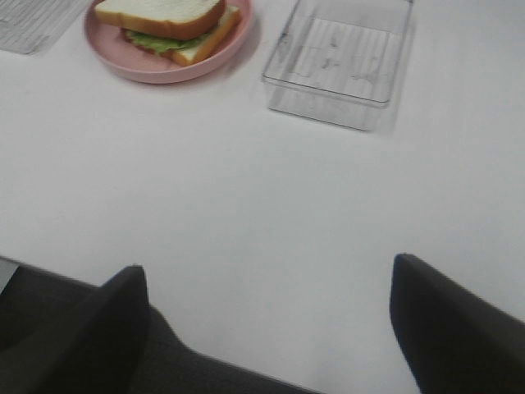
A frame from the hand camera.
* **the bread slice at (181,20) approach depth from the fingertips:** 38cm
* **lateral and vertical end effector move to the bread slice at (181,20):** left 8cm and up 8cm
